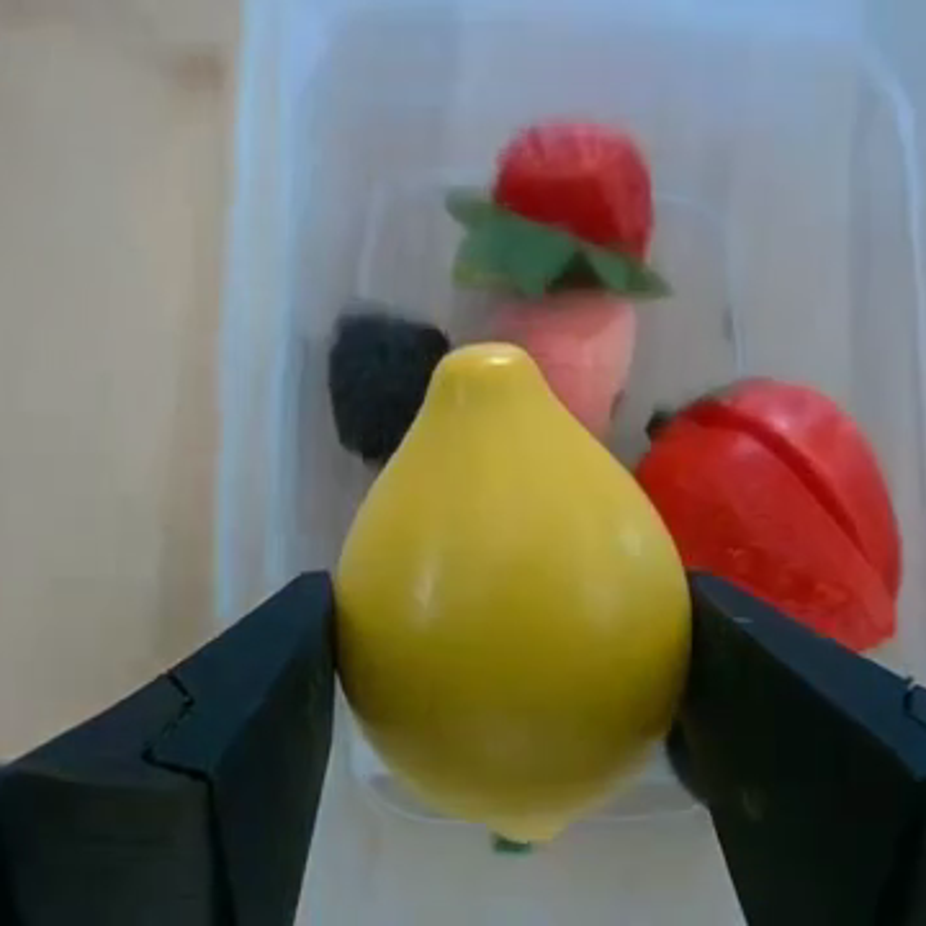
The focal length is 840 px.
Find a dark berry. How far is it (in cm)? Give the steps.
Location: (384, 381)
Opposite edges: (340, 441), (402, 316)
Size in the image = sqrt((402 - 340)^2 + (441 - 316)^2) = 140 px
True size: about 2.7 cm
Distance = focal length * true size / size in the image = 840 * 2.7 / 140 = 16.2 cm
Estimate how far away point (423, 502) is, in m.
0.09
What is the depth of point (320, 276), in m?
0.18
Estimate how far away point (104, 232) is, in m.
0.17
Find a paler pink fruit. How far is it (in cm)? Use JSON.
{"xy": [572, 348], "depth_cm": 14.6}
